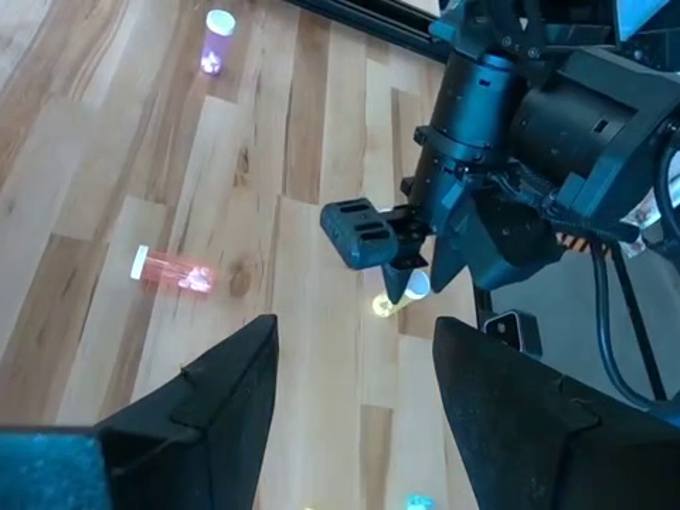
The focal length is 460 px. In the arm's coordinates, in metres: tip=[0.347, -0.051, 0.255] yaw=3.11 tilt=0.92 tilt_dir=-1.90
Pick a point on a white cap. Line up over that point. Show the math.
White cap: pixel (224, 30)
Going straight down, the gripper lands at: (203, 459)
Error right in the picture ≈ -0.040 m (as if seen from straight overhead; perspective puts the point's pixel right of the landing spot)
Error up in the picture ≈ 0.375 m
Picture right, in the arm's axes = (cos(yaw), sin(yaw)) = (cos(3.11), sin(3.11)) = (-1.000, 0.032)
Picture up, in the arm's axes = (-sin(yaw), cos(yaw)) = (-0.032, -1.000)
Move = error right * picture right + error up * picture up = -0.040 * (-1.000, 0.032) + 0.375 * (-0.032, -1.000) = (0.028, -0.376) m
New position = tip + move = (0.347, -0.051) + (0.028, -0.376) = (0.375, -0.427) m
Distance to move = sqrt(0.028^2 + (-0.376)^2) = 0.377 m
Lined up already (within 0.02 m)? 0.377 >= 0.02, so no
